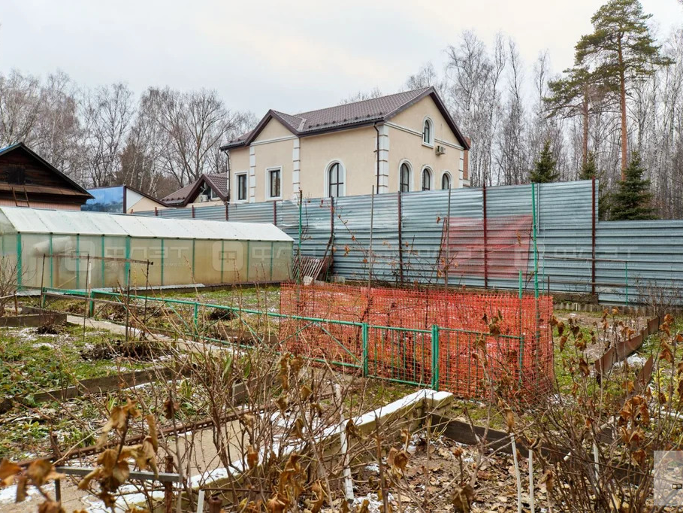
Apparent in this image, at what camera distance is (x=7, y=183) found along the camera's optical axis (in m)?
26.0

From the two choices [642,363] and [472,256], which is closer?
[642,363]

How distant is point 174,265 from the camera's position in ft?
59.0

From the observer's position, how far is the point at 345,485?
363 cm

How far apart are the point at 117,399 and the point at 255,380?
2732 millimetres

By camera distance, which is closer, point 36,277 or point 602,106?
point 36,277

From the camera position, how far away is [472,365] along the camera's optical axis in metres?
6.15

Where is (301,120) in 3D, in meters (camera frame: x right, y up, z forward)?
(-2.15, 7.34, 28.41)

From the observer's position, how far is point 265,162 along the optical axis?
27897mm

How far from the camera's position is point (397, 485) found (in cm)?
216

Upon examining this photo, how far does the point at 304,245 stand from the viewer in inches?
869

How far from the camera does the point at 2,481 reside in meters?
1.14

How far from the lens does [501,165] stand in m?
39.3

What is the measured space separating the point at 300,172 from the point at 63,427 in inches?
890

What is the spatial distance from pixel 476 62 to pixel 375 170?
1744 cm

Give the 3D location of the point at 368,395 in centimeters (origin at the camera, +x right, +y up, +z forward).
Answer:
(28, -142, 537)

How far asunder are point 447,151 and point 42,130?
112ft

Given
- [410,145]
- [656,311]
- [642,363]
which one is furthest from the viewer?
[410,145]

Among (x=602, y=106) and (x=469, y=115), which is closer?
(x=602, y=106)

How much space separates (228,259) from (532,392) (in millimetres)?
16328

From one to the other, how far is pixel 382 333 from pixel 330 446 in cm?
292

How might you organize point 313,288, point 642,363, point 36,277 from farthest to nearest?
point 36,277 > point 313,288 > point 642,363

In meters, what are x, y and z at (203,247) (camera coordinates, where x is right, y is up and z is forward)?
(-4.95, 0.34, 18.98)
